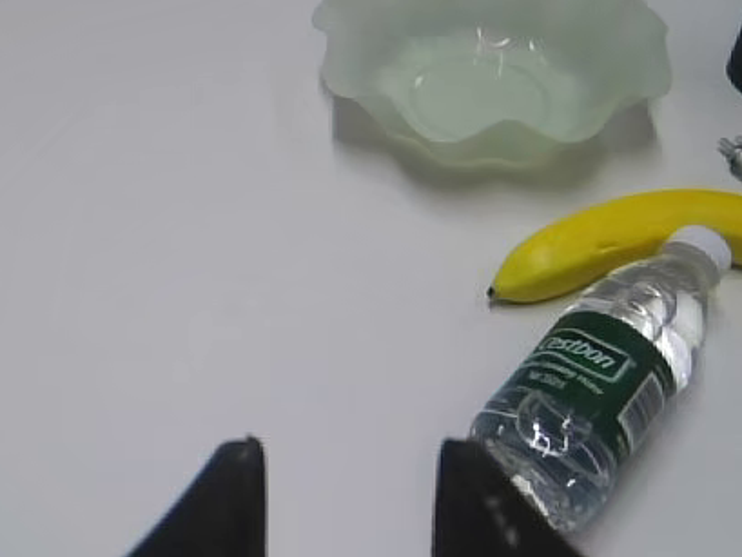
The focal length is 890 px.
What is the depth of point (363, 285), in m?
0.472
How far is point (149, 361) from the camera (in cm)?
43.6
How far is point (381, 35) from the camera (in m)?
0.590
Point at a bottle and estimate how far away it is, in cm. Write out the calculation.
Location: (572, 414)
Endpoints: (560, 317), (664, 405)
Size in the image = √((664 − 560)² + (405 − 317)²) = 136 px
True size ≈ 5.6 cm
Depth = focal length × true size ÷ size in the image = 890 × 5.6 ÷ 136 = 36.6 cm
